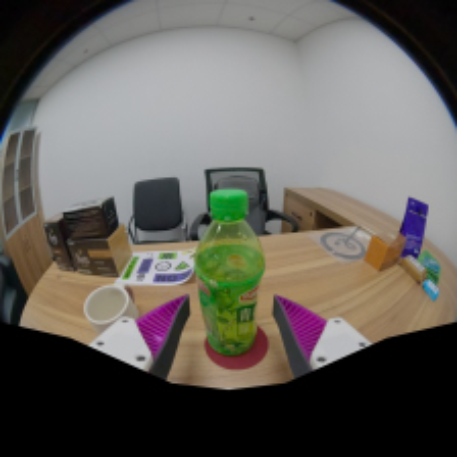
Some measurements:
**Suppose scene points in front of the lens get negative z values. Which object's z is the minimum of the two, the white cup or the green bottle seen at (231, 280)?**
the white cup

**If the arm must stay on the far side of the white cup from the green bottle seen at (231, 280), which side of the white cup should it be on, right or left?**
left

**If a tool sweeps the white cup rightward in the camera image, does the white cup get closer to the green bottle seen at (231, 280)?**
yes

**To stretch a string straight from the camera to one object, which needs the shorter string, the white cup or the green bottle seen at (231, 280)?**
the green bottle

